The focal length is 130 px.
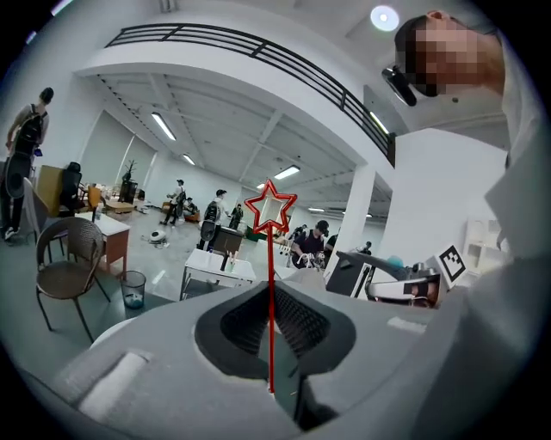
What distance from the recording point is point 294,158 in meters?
2.833

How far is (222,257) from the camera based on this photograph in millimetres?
1485

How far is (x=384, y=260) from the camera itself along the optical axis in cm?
91.5

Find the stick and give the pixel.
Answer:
(271,308)

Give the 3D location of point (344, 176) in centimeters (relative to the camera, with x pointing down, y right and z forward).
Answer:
(-94.0, 163.2, 265.9)

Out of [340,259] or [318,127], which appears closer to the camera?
[340,259]

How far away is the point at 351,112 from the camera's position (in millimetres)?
1707

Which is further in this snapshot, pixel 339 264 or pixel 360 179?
pixel 360 179

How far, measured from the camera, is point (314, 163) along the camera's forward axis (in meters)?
2.789

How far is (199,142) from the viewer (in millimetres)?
3327

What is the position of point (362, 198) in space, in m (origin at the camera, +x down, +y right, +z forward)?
(-0.273, 1.282, 1.648)

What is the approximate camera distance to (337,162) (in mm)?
2415

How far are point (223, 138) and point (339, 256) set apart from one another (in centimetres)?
350.7

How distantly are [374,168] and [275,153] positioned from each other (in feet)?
7.053

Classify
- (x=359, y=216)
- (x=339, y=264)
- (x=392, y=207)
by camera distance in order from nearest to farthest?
(x=339, y=264) < (x=359, y=216) < (x=392, y=207)

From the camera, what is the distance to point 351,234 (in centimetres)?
164.4

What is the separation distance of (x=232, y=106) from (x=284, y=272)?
274.2 cm

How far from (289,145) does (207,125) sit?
1912 mm
